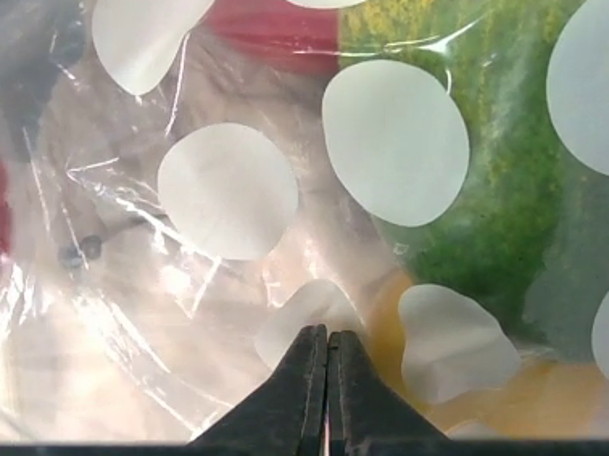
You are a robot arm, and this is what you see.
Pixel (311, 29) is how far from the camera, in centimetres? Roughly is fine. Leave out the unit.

11

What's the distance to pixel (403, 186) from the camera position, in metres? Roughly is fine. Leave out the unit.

0.11

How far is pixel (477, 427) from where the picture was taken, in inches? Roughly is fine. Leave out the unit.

5

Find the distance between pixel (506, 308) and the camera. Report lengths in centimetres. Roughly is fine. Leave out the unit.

11

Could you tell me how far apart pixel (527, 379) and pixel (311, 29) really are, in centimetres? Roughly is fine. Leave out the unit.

7

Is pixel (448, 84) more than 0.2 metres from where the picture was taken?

no

